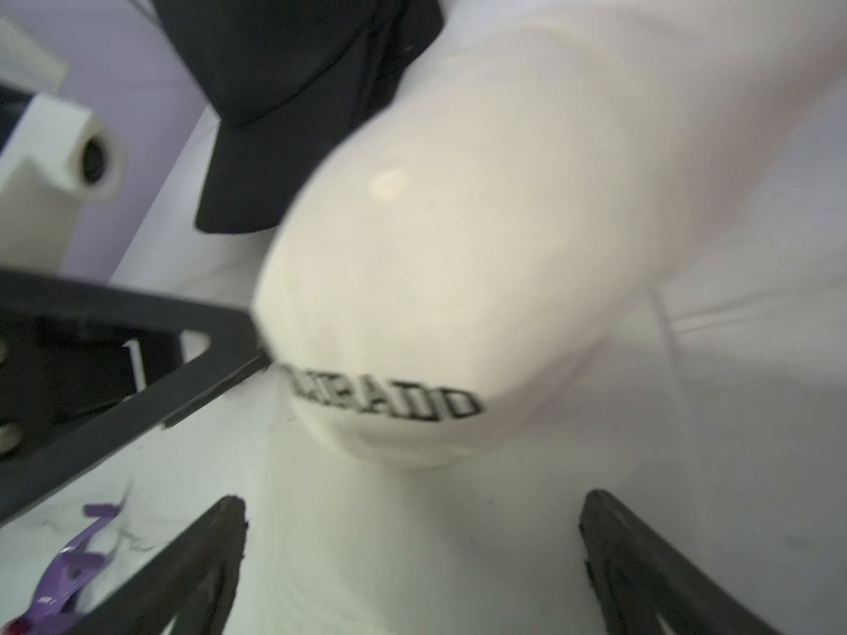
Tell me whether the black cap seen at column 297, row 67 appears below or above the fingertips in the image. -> The black cap seen at column 297, row 67 appears above the fingertips in the image.
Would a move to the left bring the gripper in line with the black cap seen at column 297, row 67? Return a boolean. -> True
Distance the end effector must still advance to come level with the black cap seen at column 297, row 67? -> 196 mm ahead.
